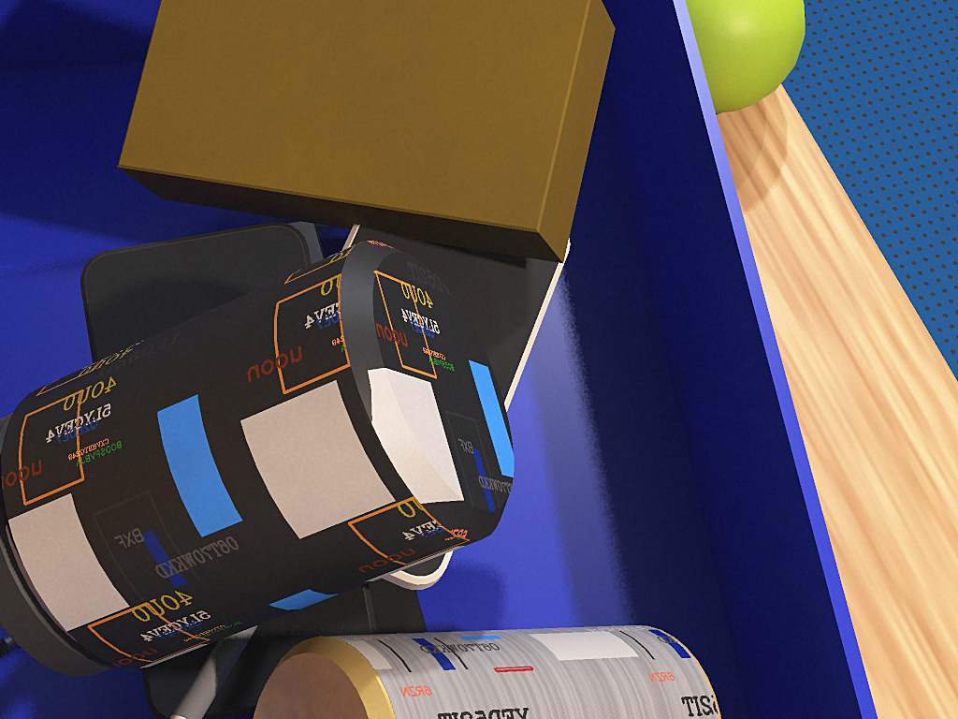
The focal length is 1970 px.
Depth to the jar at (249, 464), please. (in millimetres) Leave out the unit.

497

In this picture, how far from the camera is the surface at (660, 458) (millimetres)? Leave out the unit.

723

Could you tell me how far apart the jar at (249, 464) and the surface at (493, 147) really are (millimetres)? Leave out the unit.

158

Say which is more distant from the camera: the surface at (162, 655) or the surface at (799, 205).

surface at (799, 205)

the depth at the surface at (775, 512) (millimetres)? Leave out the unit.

615

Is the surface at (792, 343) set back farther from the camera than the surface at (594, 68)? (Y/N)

Y

